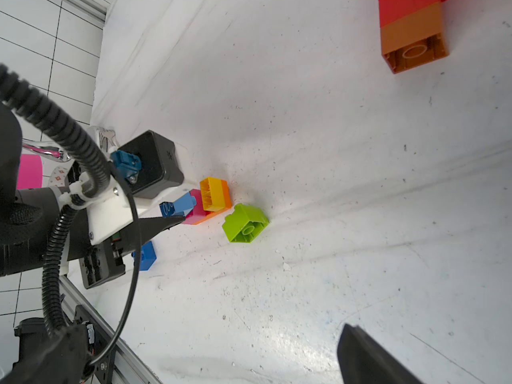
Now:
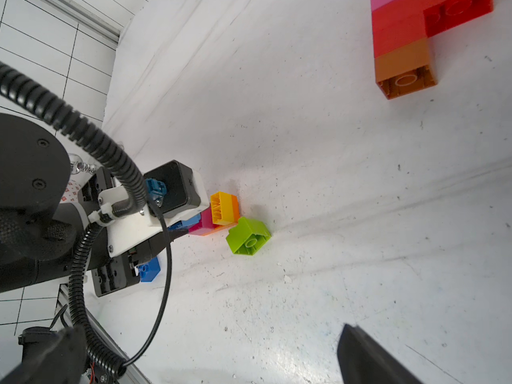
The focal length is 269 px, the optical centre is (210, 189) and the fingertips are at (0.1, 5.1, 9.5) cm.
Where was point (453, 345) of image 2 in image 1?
[461, 334]
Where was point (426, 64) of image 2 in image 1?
[438, 32]
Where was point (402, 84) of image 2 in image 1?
[410, 55]
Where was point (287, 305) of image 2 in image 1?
[287, 293]
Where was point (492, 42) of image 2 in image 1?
[511, 6]
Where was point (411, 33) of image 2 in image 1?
out of view
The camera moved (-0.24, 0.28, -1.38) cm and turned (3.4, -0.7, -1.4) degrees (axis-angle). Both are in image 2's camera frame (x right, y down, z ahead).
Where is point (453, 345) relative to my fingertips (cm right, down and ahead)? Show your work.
In image 1: (461, 334)
Lens distortion: small
Without the rotation = (461, 334) rotated by (-3.4, 0.7, 1.4) degrees = (472, 364)
Parallax in x = 472 - 453 = 19 px
Pixels from centre = 472 - 210 = 262 px
Depth = (focal length * move right - pixels from centre * move ahead) / parallax = (269 * (-0.24) - 262 * (-1.38)) / 19 = (-64.56 - (-361.56)) / 19 = 297 / 19 = 15.6 cm
Right of the camera ≈ 14.2 cm
Down from the camera ≈ 8.4 cm
From the fingertips = (right, down, depth) - fingertips = (14.2, 8.4, 15.6) - (0.1, 5.1, 9.5) = (14.1, 3.3, 6.1) cm
Is that point where the fingertips would close? no
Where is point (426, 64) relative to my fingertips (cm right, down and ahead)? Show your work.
In image 1: (438, 32)
Lens distortion: small
Without the rotation = (438, 32) rotated by (-3.4, 0.7, 1.4) degrees = (440, 57)
Parallax in x = 440 - 426 = 14 px
Pixels from centre = 440 - 210 = 230 px
Depth = (focal length * move right - pixels from centre * move ahead) / parallax = (269 * (-0.24) - 230 * (-1.38)) / 14 = (-64.56 - (-317.4)) / 14 = 252.84 / 14 = 18.1 cm
Right of the camera ≈ 14.6 cm
Down from the camera ≈ -7.8 cm
From the fingertips = (right, down, depth) - fingertips = (14.6, -7.8, 18.1) - (0.1, 5.1, 9.5) = (14.5, -12.9, 8.6) cm
Is that point where the fingertips would close? no
